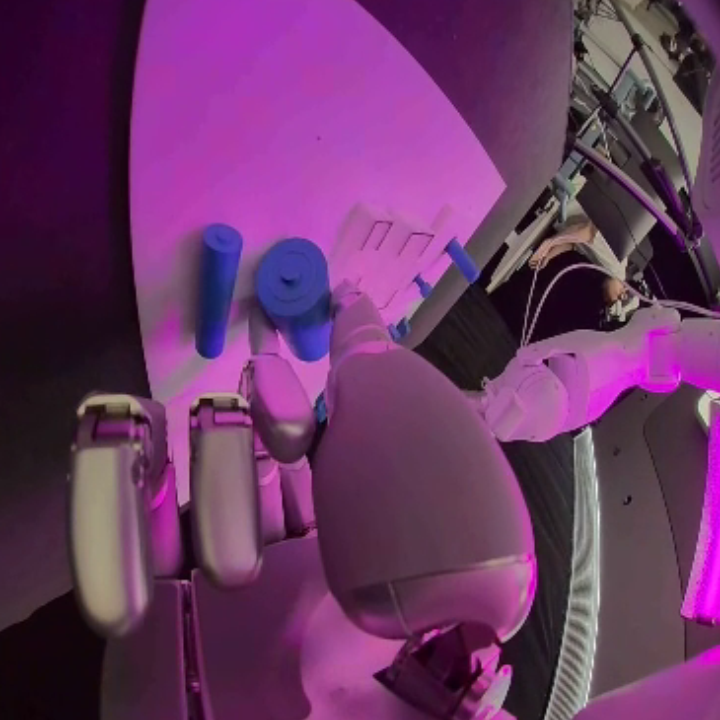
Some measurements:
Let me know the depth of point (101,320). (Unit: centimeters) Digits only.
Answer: 6.8
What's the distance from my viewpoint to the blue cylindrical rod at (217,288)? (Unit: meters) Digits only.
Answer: 0.084
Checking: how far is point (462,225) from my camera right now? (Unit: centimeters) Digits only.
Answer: 27.6
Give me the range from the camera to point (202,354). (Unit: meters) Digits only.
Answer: 0.104
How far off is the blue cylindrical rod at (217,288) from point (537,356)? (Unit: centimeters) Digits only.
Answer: 41.0
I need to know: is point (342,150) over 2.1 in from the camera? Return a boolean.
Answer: true
